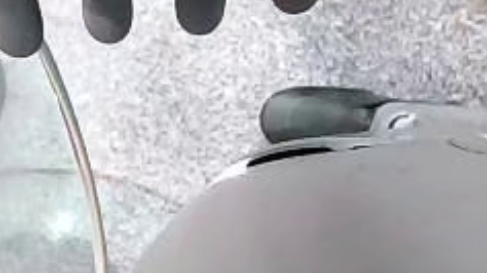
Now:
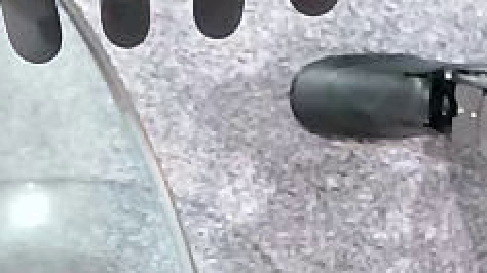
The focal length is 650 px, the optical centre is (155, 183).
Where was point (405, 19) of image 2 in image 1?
[363, 59]
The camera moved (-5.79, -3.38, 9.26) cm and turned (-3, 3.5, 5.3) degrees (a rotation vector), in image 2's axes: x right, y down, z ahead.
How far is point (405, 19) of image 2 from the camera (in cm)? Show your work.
Match in image 1: (363, 59)
Lens distortion: small
Corrected for the turn = (363, 59) rotated by (3, -3.5, -5.3) degrees = (309, 9)
Disparity in x = 309 − 405 = -96 px
Pixels from centre = 309 − 155 = 154 px
Depth = (focal length × move right − pixels from centre × move ahead) / disparity = (650 × (-5.79) − 154 × 9.26) / (-96) = (-3763.5 − 1426.04) / (-96) = -5189.54 / (-96) = 54.1 cm
